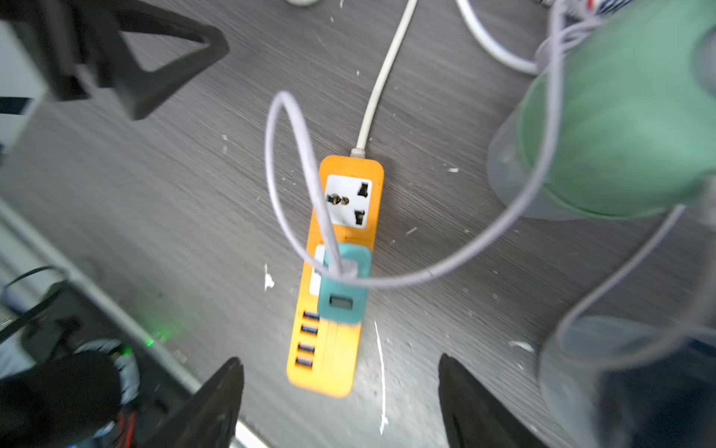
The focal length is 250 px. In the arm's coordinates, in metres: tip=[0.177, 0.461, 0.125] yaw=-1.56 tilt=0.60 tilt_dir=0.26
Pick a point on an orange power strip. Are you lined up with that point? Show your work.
Orange power strip: pixel (330, 372)
Where the gripper would land if lowered vertically: (369, 311)
Gap right in the picture ≈ -0.022 m
Gap up in the picture ≈ -0.030 m
Picture right, in the arm's axes = (cos(yaw), sin(yaw)) = (cos(-1.56), sin(-1.56)) = (0.011, -1.000)
Picture up, in the arm's axes = (-sin(yaw), cos(yaw)) = (1.000, 0.011)
Move = gap right × picture right + gap up × picture up = -0.022 × (0.011, -1.000) + (-0.030) × (1.000, 0.011) = (-0.030, 0.022) m
Goal = tip + move = (0.177, 0.461) + (-0.030, 0.022) = (0.147, 0.483) m
Distance to move = √((-0.030)² + 0.022²) = 0.037 m
Lined up (within 0.02 m)? 0.037 ≥ 0.02, so no
